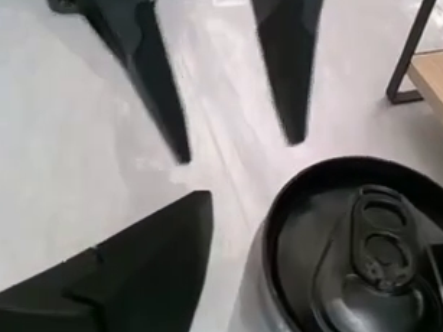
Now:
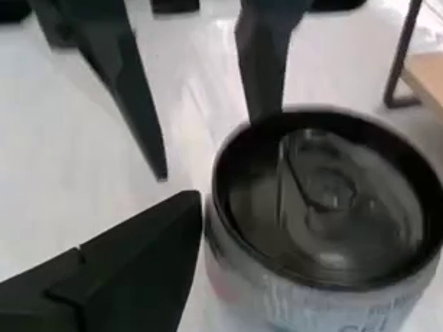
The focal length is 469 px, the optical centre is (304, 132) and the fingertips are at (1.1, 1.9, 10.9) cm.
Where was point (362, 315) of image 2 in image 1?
out of view
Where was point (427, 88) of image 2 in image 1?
[433, 88]
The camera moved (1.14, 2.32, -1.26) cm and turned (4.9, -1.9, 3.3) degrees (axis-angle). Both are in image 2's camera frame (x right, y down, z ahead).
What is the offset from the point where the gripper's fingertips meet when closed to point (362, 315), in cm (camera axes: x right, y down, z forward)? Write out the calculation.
Match in image 1: out of view, so can't triangulate
Estimated depth ≈ 9.3 cm
Right of the camera = (x - centre x) × depth / focal length = (362 - 304) × 9.3 / 469 = 1.2 cm
Down from the camera = (y - centre y) × depth / focal length = (315 - 132) × 9.3 / 469 = 3.6 cm
Offset = (right, down, depth) - fingertips = (1.2, 3.6, 9.3) - (1.1, 1.9, 10.9) = (0.1, 1.7, -1.6) cm
If I closed now, would that point be between the fingertips? maybe
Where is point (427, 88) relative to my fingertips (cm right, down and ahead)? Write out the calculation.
Match in image 1: (433, 88)
Lens distortion: small
Without the rotation = (433, 88) rotated by (-4.9, 1.9, -3.3) degrees = (448, 120)
Parallax in y = 120 - 88 = 32 px
Pixels from centre = 120 - 132 = -12 px
Depth = (focal length × move down - pixels from centre × move ahead) / parallax = (469 × 2.32 - (-12) × (-1.26)) / 32 = (1088.08 - 15.12) / 32 = 1072.96 / 32 = 33.5 cm
Right of the camera = (x - centre x) × depth / focal length = (427 - 304) × 33.5 / 469 = 8.8 cm
Down from the camera = (y - centre y) × depth / focal length = (88 - 132) × 33.5 / 469 = -3.1 cm
Offset = (right, down, depth) - fingertips = (8.8, -3.1, 33.5) - (1.1, 1.9, 10.9) = (7.7, -5.0, 22.6) cm
If I closed now, would that point be between the fingertips? no
